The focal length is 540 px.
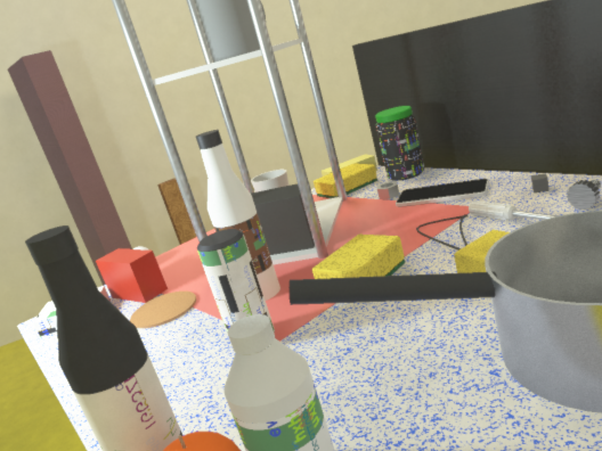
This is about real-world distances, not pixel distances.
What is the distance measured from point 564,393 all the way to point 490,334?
121mm

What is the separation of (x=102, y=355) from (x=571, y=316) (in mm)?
334

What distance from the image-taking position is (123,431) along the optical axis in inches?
15.85

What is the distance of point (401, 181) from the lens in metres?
1.07

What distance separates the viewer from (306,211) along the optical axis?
79.1 cm

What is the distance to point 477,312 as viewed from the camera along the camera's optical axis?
56.6 cm

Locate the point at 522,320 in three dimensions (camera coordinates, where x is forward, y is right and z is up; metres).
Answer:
(0.410, 0.170, -0.073)

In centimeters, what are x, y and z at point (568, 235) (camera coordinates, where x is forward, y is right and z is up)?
(51.2, 25.6, -0.9)

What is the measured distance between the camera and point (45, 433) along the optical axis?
2.26 metres

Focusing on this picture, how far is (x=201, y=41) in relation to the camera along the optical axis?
99.2cm

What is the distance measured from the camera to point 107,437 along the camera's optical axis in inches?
15.95

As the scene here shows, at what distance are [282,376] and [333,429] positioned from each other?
0.13m

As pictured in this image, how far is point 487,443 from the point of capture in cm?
39.8

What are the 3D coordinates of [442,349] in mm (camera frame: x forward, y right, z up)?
(522, 139, -121)

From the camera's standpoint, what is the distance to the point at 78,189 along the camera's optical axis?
2.48 m

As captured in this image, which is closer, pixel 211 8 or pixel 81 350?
pixel 81 350

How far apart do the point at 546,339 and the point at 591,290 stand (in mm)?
165

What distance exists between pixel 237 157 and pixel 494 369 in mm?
707

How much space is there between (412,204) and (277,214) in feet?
0.80
